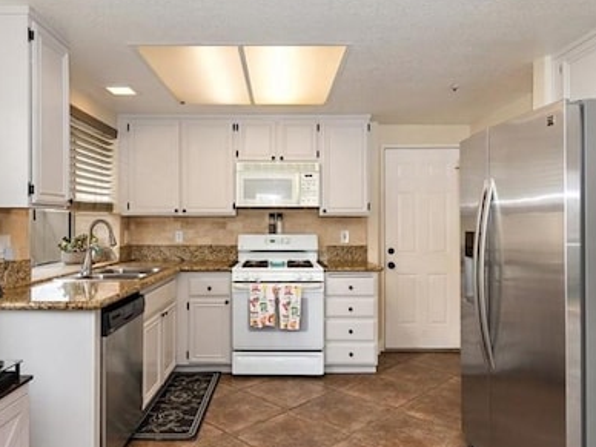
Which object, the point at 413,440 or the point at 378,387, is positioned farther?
the point at 378,387

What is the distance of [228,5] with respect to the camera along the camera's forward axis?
2.04 metres

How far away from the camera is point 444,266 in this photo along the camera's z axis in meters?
4.40

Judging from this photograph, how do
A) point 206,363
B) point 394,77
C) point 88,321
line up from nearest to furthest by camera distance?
point 88,321 → point 394,77 → point 206,363

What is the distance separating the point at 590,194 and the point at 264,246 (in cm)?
287

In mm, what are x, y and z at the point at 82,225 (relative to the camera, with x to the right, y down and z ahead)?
(-1822, 15, 3620)

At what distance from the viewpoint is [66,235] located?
344cm

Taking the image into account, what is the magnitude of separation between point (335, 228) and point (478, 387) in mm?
2275

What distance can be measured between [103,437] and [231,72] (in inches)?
89.7

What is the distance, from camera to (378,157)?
440cm

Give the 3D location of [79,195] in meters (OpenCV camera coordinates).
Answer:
(-1.69, -0.21, 3.32)

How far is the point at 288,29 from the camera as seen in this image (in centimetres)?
228

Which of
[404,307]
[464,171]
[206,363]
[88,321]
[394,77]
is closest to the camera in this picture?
[88,321]

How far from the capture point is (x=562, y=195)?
1.70m

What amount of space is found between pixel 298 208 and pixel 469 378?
210cm

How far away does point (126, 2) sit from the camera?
6.55 ft

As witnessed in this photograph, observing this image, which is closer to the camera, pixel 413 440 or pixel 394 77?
pixel 413 440

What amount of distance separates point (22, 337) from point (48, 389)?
0.88 feet

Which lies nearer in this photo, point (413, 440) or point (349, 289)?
point (413, 440)

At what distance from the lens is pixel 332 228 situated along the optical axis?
4333mm

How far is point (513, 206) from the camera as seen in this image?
1954 mm

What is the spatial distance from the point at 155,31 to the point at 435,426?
2.81m

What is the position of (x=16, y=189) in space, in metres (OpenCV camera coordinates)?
(-1.36, -0.16, 2.06)
